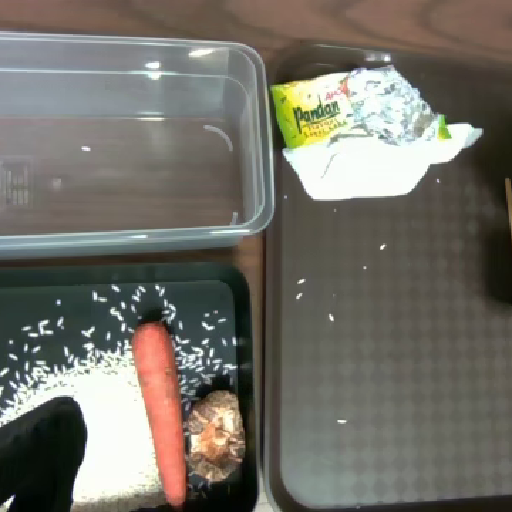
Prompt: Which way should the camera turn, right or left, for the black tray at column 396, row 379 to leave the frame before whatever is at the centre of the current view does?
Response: Left

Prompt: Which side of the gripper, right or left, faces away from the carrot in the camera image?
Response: Right

